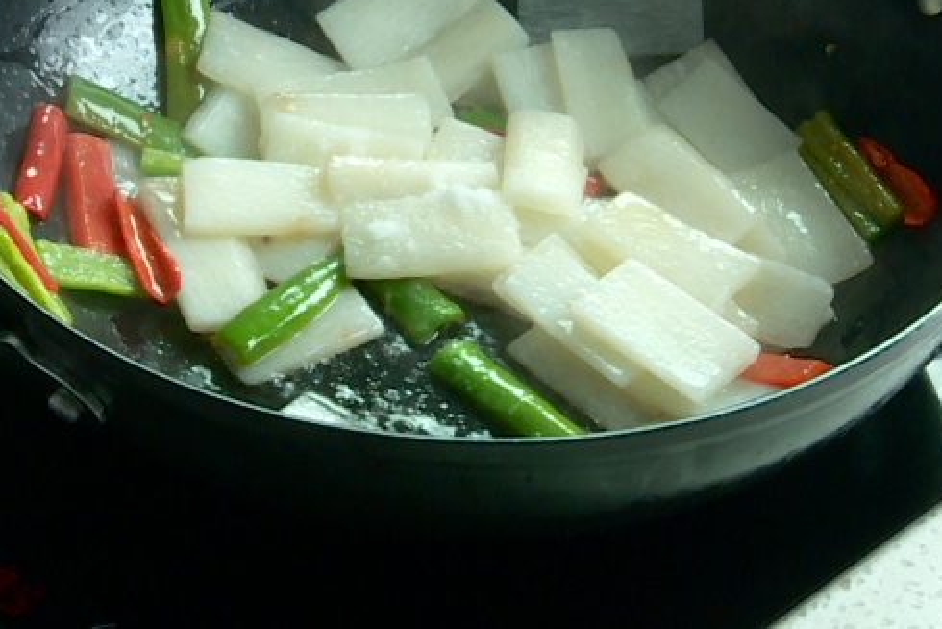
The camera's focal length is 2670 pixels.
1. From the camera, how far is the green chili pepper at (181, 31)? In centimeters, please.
roughly 74.9 cm
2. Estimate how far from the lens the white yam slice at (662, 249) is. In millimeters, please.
roughly 689 mm
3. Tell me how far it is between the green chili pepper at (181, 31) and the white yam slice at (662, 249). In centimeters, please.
roughly 15.5 cm
